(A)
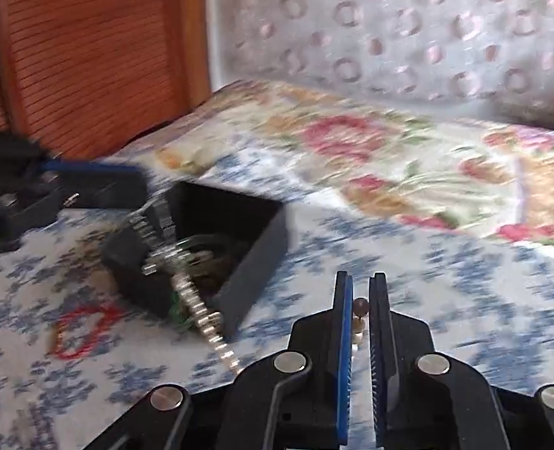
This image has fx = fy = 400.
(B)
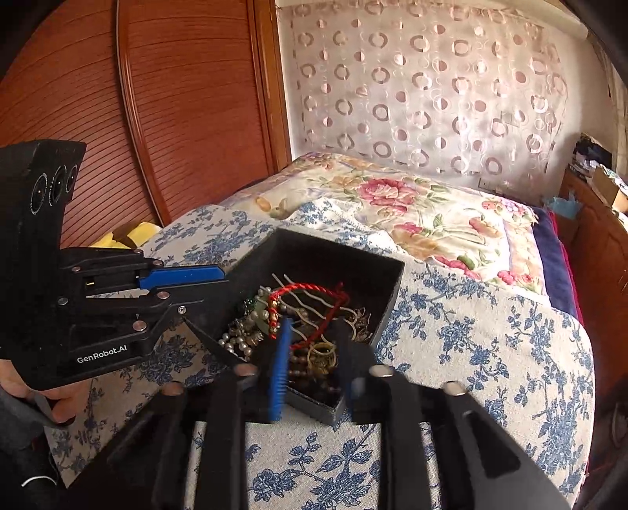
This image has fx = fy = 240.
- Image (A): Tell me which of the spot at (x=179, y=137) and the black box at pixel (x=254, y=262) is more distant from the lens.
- the spot at (x=179, y=137)
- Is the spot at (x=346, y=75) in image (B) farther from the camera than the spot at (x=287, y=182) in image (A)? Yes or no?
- yes
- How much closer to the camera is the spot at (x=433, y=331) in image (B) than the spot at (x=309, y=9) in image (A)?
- 1.772 meters
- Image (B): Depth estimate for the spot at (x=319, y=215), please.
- 0.831 meters
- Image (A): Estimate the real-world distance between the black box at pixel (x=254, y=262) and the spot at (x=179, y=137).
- 0.944 meters
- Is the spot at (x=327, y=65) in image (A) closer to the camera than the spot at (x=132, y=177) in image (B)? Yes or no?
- no
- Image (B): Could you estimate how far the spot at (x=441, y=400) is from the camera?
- 0.062 meters
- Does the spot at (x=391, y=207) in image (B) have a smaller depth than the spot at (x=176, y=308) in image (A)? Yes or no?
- no
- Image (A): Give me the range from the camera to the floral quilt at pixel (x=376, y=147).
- 1.170 meters
